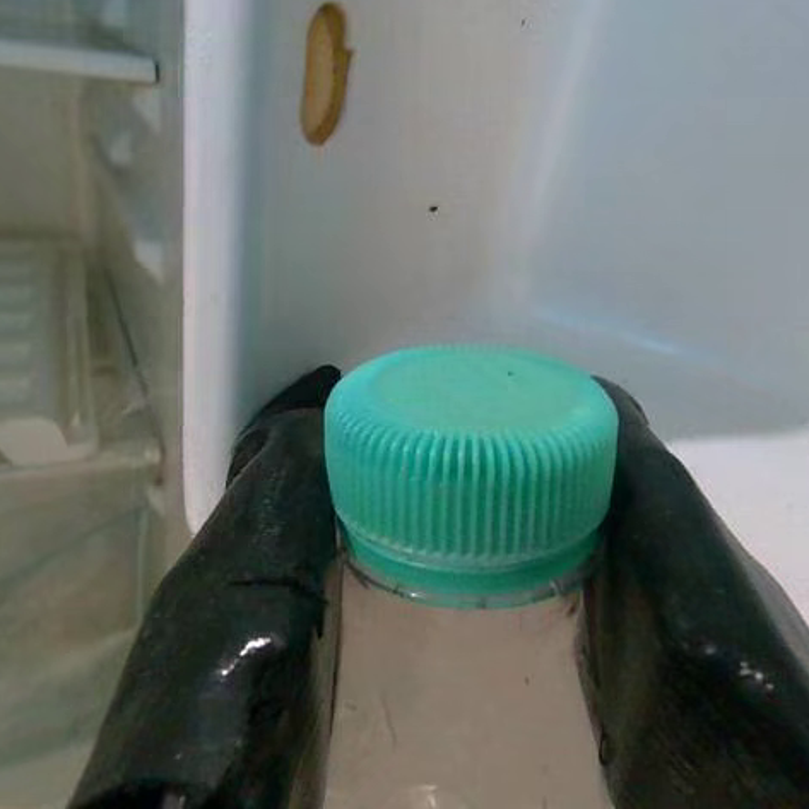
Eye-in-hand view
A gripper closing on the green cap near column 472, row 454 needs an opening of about 3 centimetres.
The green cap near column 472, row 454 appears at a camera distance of 6 centimetres.
